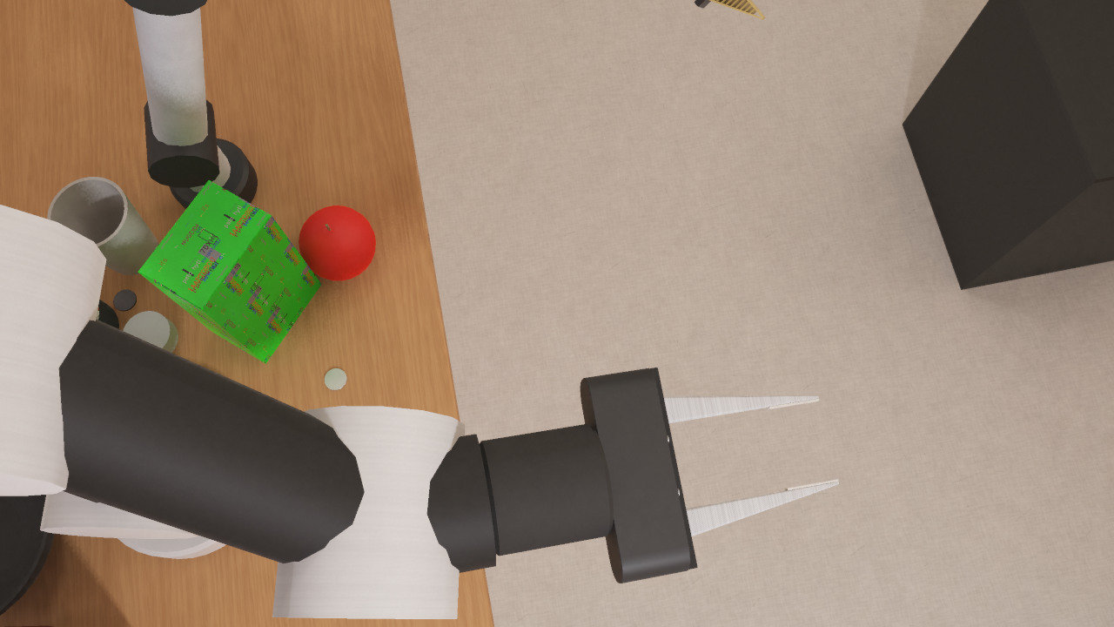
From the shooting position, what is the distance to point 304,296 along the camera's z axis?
0.859 m

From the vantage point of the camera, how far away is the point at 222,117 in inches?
36.99

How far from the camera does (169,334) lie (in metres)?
0.846

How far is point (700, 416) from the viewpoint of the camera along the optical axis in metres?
0.603

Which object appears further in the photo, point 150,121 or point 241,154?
point 241,154

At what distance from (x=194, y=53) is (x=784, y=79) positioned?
1.566 m

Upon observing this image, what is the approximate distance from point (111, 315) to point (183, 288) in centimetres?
19.9

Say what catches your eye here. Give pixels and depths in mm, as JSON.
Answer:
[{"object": "box", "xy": [233, 271], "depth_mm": 718}]

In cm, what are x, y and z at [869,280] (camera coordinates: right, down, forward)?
(63.9, -6.7, 186.5)

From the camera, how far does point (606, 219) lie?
1.910 m

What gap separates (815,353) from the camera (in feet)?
5.962

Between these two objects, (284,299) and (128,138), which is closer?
(284,299)

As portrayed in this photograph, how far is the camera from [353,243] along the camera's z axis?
833 millimetres

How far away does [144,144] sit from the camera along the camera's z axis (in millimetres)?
930

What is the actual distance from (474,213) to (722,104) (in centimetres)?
59.3

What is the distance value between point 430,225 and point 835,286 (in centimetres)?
84.2

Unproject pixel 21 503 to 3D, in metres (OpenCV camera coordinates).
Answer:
(-0.477, 0.169, 0.813)

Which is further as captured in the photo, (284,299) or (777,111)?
(777,111)
